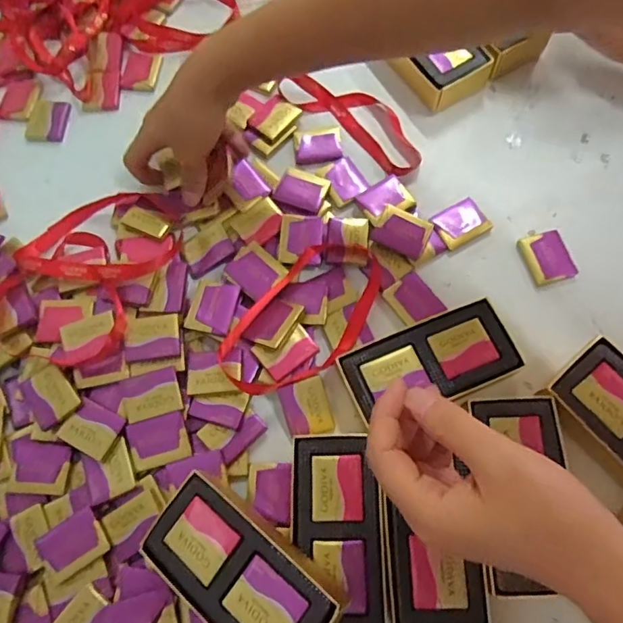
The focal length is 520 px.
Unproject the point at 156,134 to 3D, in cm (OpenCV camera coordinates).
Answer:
(-10.8, -12.3, 36.2)

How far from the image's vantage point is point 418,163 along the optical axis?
17.01 inches

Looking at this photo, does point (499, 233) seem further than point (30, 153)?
No

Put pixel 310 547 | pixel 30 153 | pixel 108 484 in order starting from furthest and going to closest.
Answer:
pixel 30 153
pixel 108 484
pixel 310 547

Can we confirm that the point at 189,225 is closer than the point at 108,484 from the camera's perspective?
No

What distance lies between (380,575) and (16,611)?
0.746 ft

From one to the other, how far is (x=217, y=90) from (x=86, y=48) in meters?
0.23

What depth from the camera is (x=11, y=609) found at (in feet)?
1.06

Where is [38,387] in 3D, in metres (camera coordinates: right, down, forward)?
(-0.189, 0.053, 0.360)

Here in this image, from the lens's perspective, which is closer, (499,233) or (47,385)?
(47,385)

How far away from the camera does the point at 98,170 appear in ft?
1.47

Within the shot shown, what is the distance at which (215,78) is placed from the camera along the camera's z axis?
0.33 metres

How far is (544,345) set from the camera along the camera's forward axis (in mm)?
382

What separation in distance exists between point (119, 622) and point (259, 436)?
137mm

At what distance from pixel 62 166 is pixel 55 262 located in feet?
0.36

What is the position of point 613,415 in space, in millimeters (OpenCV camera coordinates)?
(190, 65, 329)

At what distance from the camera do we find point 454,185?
1.390ft

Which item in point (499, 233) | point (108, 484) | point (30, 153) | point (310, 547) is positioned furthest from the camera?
point (30, 153)

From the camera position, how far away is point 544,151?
16.97 inches

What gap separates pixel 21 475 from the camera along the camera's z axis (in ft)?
1.17

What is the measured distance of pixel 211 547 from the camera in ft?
0.97

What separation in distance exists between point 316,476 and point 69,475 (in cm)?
17.0

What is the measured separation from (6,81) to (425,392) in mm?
478
